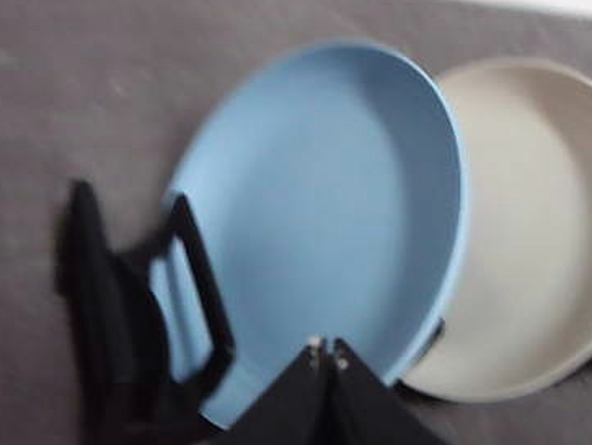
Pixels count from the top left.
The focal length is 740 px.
Prompt: Of the spot at pixel column 362, row 408 and the blue plate @ column 331, row 189, which has the smaller depth? Use a full sentence.
Response: Between the spot at pixel column 362, row 408 and the blue plate @ column 331, row 189, the one more in the foreground is the spot at pixel column 362, row 408.

Prompt: Of the spot at pixel column 186, row 49 and the spot at pixel column 468, row 312, which has the smaller depth? Use a full sentence.
Response: Between the spot at pixel column 186, row 49 and the spot at pixel column 468, row 312, the one more in the foreground is the spot at pixel column 468, row 312.

Prompt: Of the spot at pixel column 111, row 233 and the spot at pixel column 578, row 18, which has the smaller depth? Use a full sentence.
Response: Between the spot at pixel column 111, row 233 and the spot at pixel column 578, row 18, the one more in the foreground is the spot at pixel column 111, row 233.

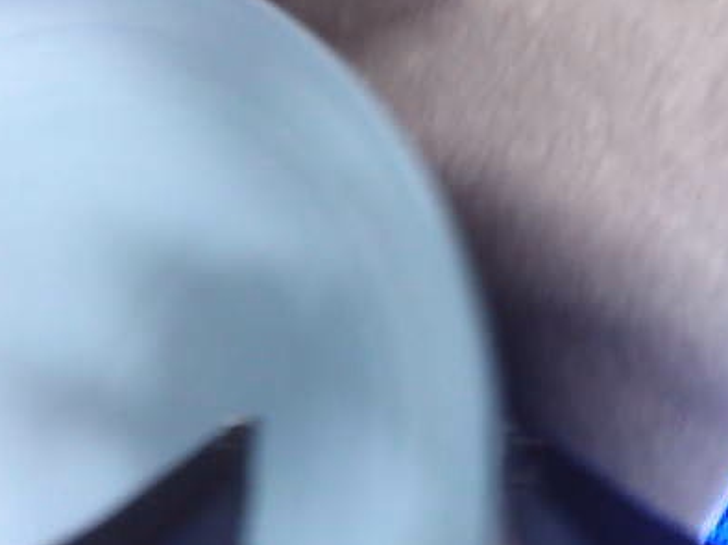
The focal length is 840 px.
Prompt: Of the spot at pixel column 435, row 15 and the spot at pixel column 533, row 534, which has the smaller depth? Use a full sentence.
Response: Between the spot at pixel column 435, row 15 and the spot at pixel column 533, row 534, the one more in the foreground is the spot at pixel column 533, row 534.

Prompt: Of the spot at pixel column 21, row 263 and the spot at pixel column 381, row 425, which has the smaller depth? Use a full sentence.
Response: Between the spot at pixel column 21, row 263 and the spot at pixel column 381, row 425, the one more in the foreground is the spot at pixel column 381, row 425.

Prompt: Of the plate @ column 87, row 292 and the spot at pixel column 725, row 191, which has the smaller depth? Use a full sentence.
Response: Between the plate @ column 87, row 292 and the spot at pixel column 725, row 191, the one more in the foreground is the spot at pixel column 725, row 191.

